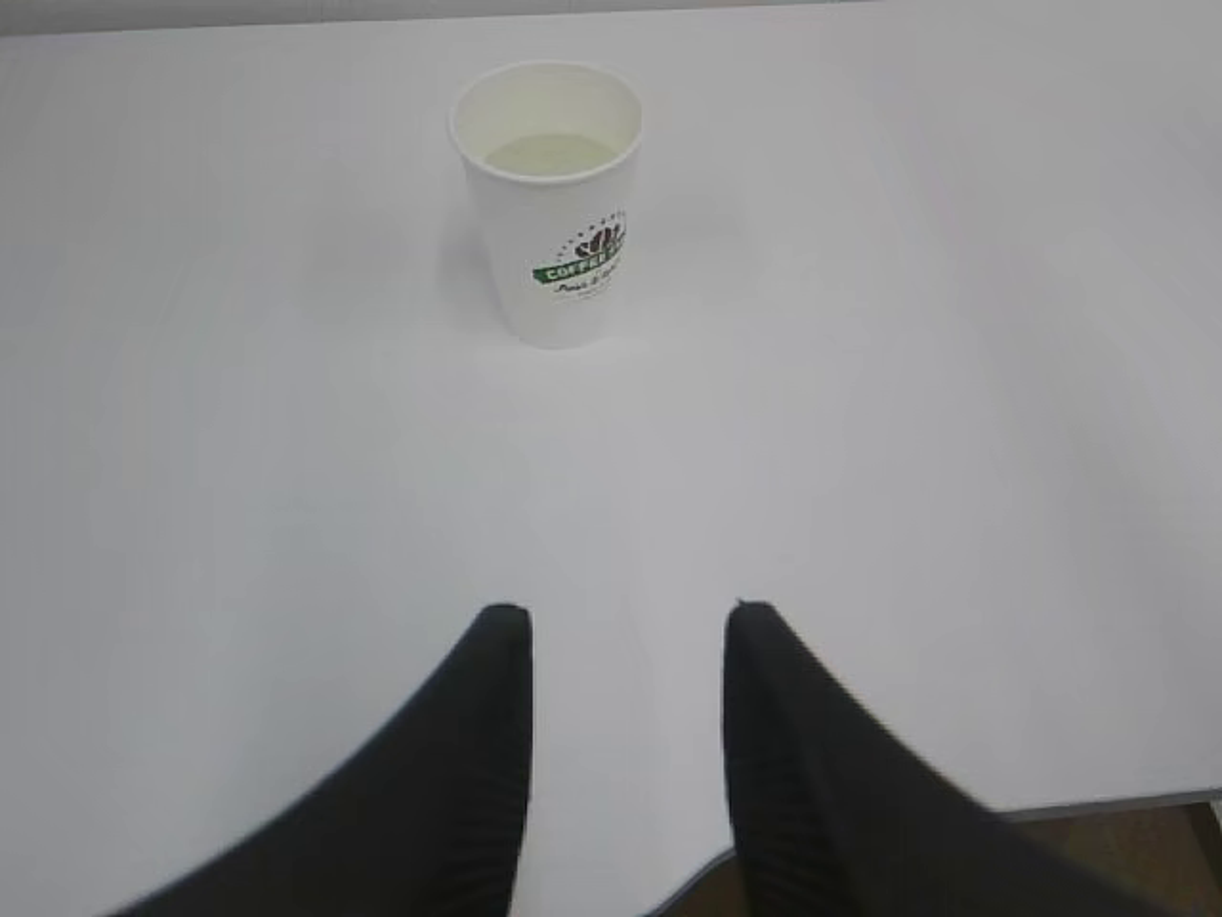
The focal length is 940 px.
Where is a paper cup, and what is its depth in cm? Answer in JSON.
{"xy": [552, 203], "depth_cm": 39.6}
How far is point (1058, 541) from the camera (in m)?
0.406
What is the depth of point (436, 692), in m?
0.094
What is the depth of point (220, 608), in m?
0.387
